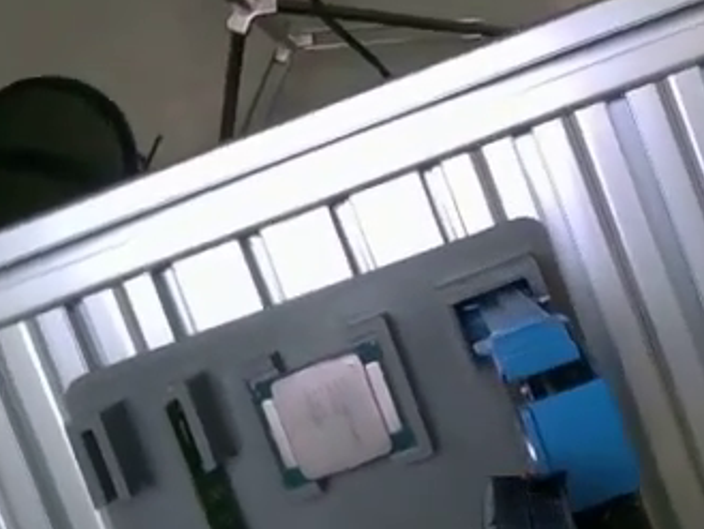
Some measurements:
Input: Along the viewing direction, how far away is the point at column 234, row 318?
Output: 13.9 inches.
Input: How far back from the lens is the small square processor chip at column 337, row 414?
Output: 13.0 inches.
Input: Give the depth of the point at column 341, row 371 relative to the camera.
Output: 12.9 inches.
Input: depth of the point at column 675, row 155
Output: 13.0 inches.
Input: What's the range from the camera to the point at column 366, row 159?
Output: 13.6 inches.
